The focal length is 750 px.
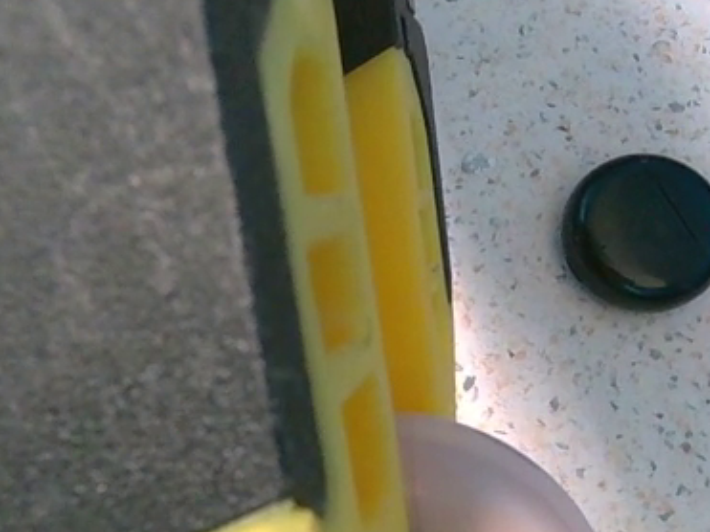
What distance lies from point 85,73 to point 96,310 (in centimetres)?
1.2

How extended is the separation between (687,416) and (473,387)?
65mm

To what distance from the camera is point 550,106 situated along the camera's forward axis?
0.830 feet

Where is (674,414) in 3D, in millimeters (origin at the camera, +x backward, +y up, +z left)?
(-219, -45, -96)

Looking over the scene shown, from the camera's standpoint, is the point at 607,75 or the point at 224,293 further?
the point at 607,75

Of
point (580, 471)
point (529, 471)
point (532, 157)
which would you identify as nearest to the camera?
point (529, 471)

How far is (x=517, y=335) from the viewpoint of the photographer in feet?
0.751

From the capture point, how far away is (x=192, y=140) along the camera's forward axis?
39 mm

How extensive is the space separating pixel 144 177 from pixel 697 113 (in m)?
0.250

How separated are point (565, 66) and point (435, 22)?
47mm

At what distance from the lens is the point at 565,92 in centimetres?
25.4

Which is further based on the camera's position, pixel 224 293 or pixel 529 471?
pixel 529 471

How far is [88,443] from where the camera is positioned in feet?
0.136

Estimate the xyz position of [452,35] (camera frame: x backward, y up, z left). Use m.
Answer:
(-0.263, 0.079, -0.034)

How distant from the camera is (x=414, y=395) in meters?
0.093

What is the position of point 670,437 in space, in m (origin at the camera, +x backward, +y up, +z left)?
(-0.217, -0.051, -0.094)

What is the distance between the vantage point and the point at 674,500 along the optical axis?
0.211 m

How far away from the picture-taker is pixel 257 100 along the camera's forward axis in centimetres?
4.1

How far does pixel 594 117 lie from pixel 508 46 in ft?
0.127

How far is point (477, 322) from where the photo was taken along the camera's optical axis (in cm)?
23.1

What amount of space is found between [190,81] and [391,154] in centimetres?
5.7

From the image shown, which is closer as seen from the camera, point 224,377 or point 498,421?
point 224,377

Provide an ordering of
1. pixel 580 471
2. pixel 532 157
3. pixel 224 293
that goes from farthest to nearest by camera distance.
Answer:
pixel 532 157
pixel 580 471
pixel 224 293
